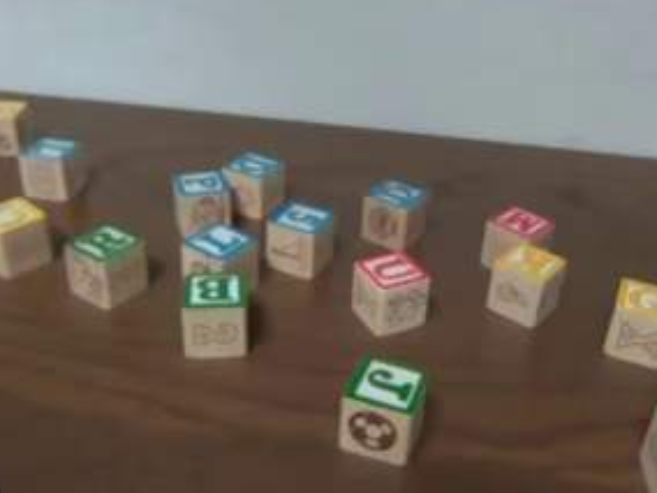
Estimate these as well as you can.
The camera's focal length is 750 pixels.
**In this image, which is closer: pixel (158, 346) or pixel (551, 209)?**
pixel (158, 346)

**Does the gap between the lens and pixel (21, 116) exceed 1 metre?**
no

**Checking: how far is pixel (628, 230) from my camera right now?**
~0.500 metres

**Is it pixel (447, 184) or pixel (290, 484) that's farther from the camera?**
pixel (447, 184)

**Compute the depth of pixel (77, 211) in camera coordinates.**
~0.489 metres

**Judging from the image, how far is pixel (628, 230) from pixel (290, 484)?**
~0.310 metres

